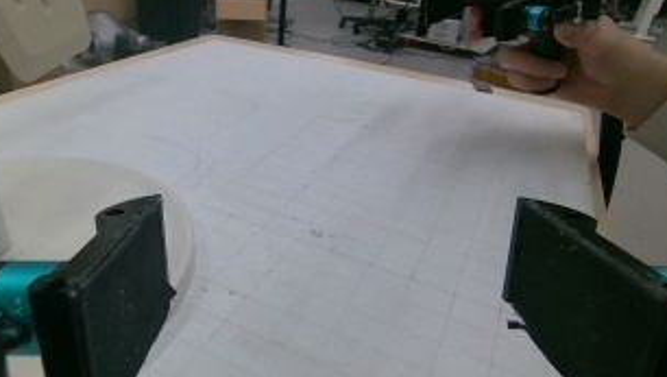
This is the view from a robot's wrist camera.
### does pixel <221, 120> exceed 20 cm in distance from the camera
Return a boolean.
true

### What's the camera depth reading for pixel <583, 188>?
39.5 cm

### In terms of depth, which comes first from the camera: pixel <358, 140> or pixel <563, 321>?
pixel <563, 321>

### What is the depth value of pixel <136, 314>?
7.8 cm

### What distance separates pixel <428, 1> from the camera?
39.7 cm

### Measure pixel <312, 232> to pixel <428, 1>, straight line.
22.5 cm

### Please report the distance between the lens and pixel <312, 232>.
29.7 cm

